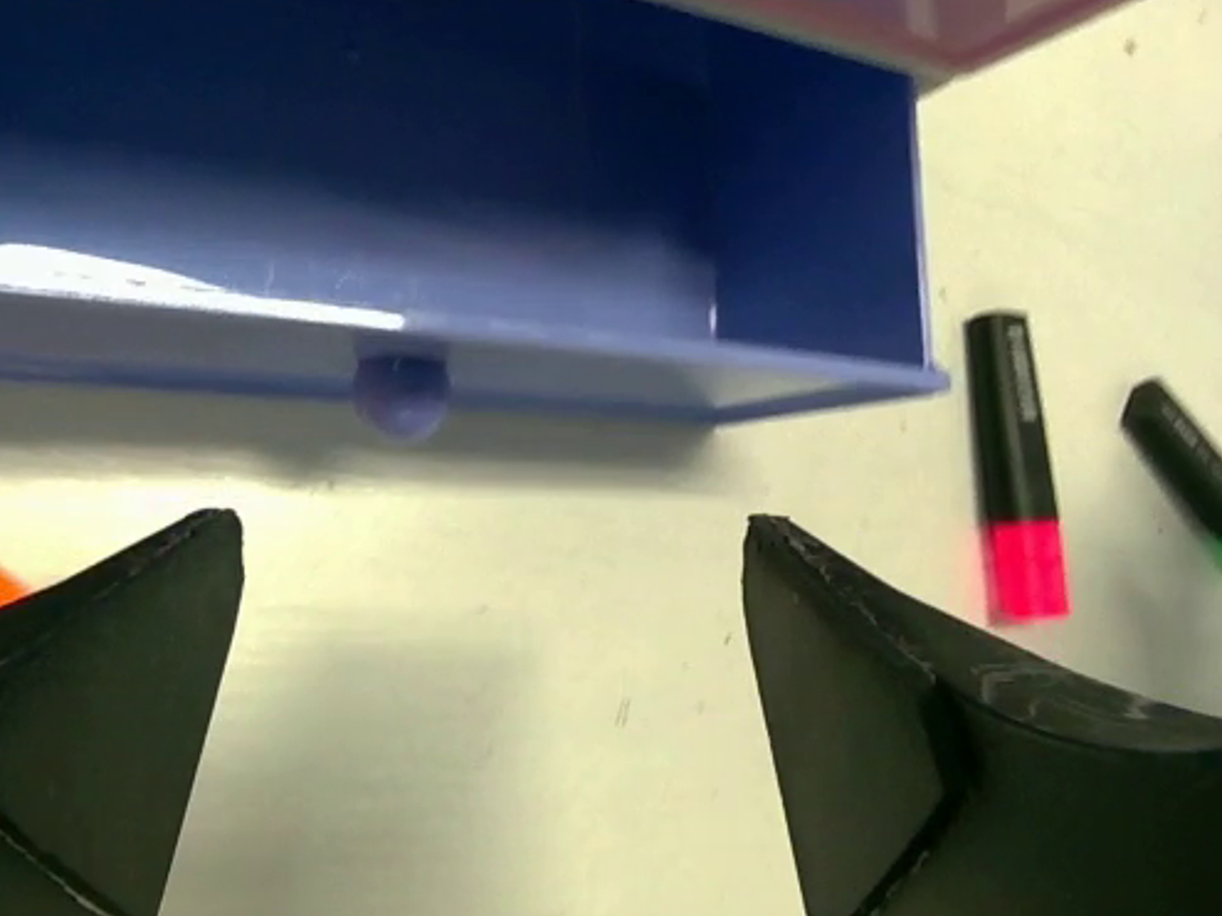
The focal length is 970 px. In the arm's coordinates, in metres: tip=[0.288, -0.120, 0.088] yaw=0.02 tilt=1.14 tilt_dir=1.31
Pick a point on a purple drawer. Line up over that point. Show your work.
Purple drawer: at (245, 307)
Going straight down, the gripper lands at: (315, 556)
Error right in the image ~ -0.037 m
Error up in the image ~ 0.032 m
Image right, in the arm's axes = (cos(yaw), sin(yaw)) = (cos(0.02), sin(0.02)) = (1.000, 0.020)
Image up, in the arm's axes = (-sin(yaw), cos(yaw)) = (-0.020, 1.000)
Move = error right * image right + error up * image up = -0.037 * (1.000, 0.020) + 0.032 * (-0.020, 1.000) = (-0.038, 0.031) m
New position = tip + move = (0.288, -0.120) + (-0.038, 0.031) = (0.250, -0.089) m
Distance to move = sqrt((-0.038)**2 + 0.031**2) = 0.049 m
Lined up before moving (within 0.02 m)? 0.049 >= 0.02, so no
